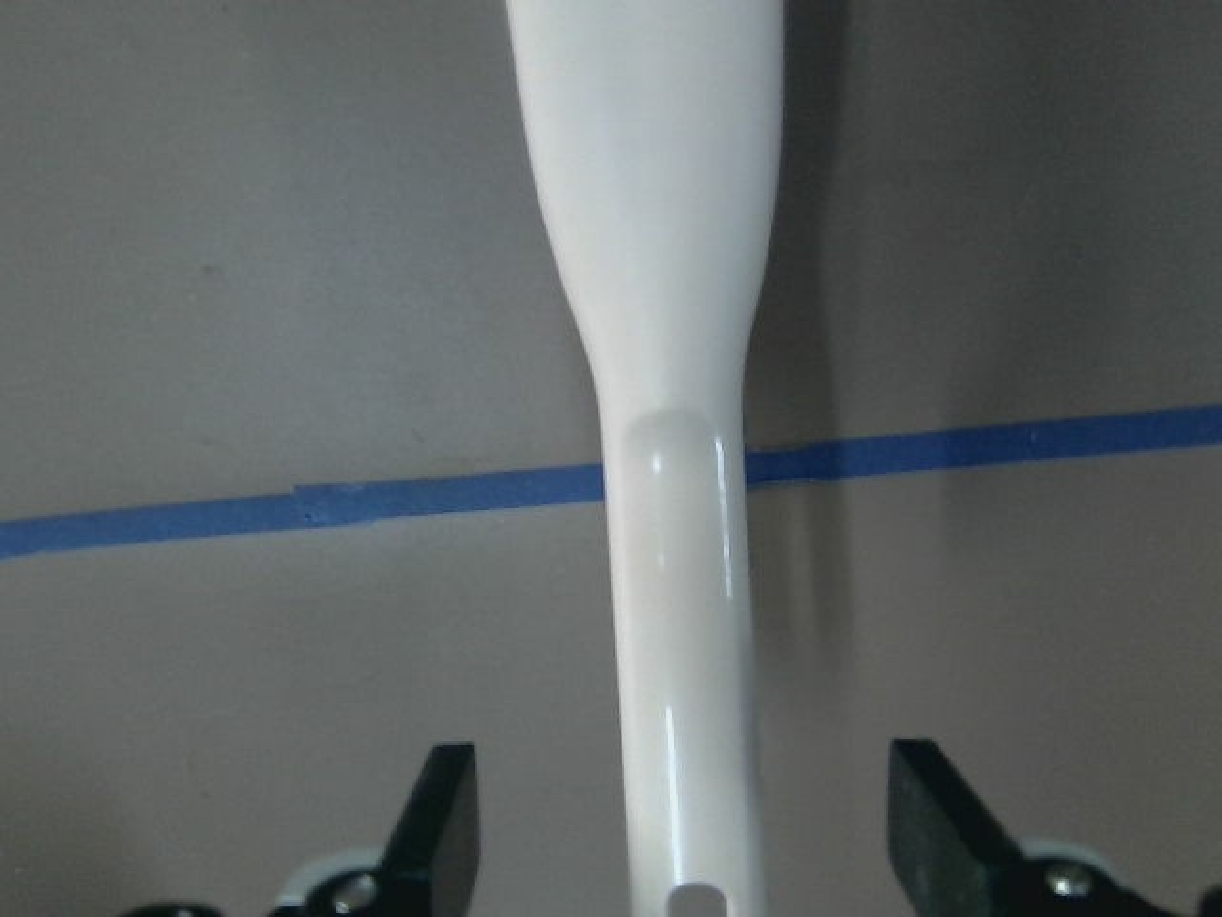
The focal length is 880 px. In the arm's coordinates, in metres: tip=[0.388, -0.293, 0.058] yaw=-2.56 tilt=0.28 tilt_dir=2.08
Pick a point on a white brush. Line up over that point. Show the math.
White brush: pixel (652, 96)
Going straight down, the gripper lands at: (682, 784)
Offset right in the picture ≈ -0.007 m
Offset up in the picture ≈ 0.116 m
Picture right, in the arm's axes = (cos(yaw), sin(yaw)) = (cos(-2.56), sin(-2.56)) = (-0.836, -0.549)
Picture up, in the arm's axes = (-sin(yaw), cos(yaw)) = (0.549, -0.836)
Move = offset right × picture right + offset up × picture up = -0.007 × (-0.836, -0.549) + 0.116 × (0.549, -0.836) = (0.070, -0.093) m
Goal = tip + move = (0.388, -0.293) + (0.070, -0.093) = (0.458, -0.386) m
Length of the move = √(0.070² + (-0.093)²) = 0.116 m
Lined up already (within 0.02 m)? 0.116 ≥ 0.02, so no
